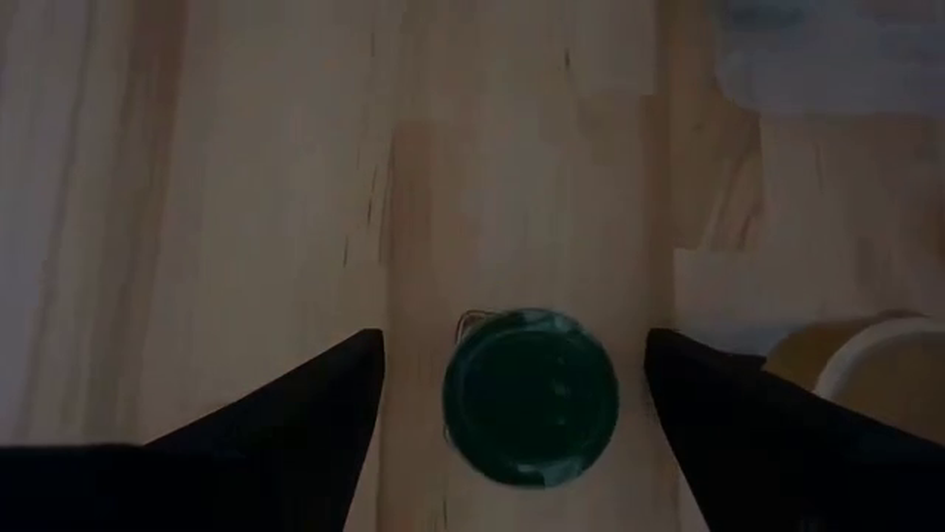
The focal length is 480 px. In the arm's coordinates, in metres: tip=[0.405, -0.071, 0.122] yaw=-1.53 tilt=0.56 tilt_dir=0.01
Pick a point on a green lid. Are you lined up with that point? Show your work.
Green lid: pixel (529, 386)
Spot straight below the gripper: (515, 355)
Offset right in the picture ≈ 0.003 m
Offset up in the picture ≈ -0.008 m
Picture right, in the arm's axes = (cos(yaw), sin(yaw)) = (cos(-1.53), sin(-1.53)) = (0.041, -0.999)
Picture up, in the arm's axes = (-sin(yaw), cos(yaw)) = (0.999, 0.041)
Move = offset right · picture right + offset up · picture up = 0.003 · (0.041, -0.999) + (-0.008) · (0.999, 0.041) = (-0.008, -0.003) m
Target = tip + move = (0.405, -0.071) + (-0.008, -0.003) = (0.397, -0.074) m
Distance to move = √((-0.008)² + (-0.003)²) = 0.009 m
Lined up (within 0.02 m)? 0.009 < 0.02, so yes
